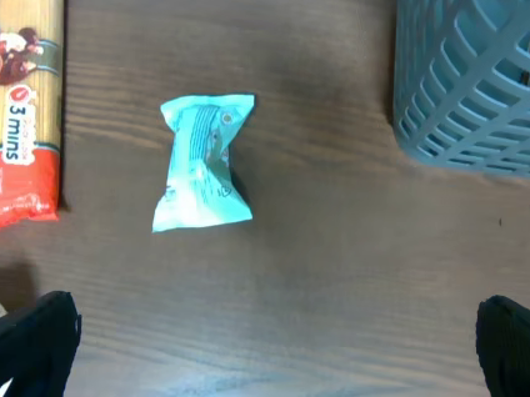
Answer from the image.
[INFO] Euclidean distance to the teal packet @ <203, 202> from fingertips: 235 mm
[INFO] lateral correction for the red spaghetti packet @ <5, 167>: left
[INFO] the red spaghetti packet @ <5, 167> forward separation from the fingertips along the approach axis: 226 mm
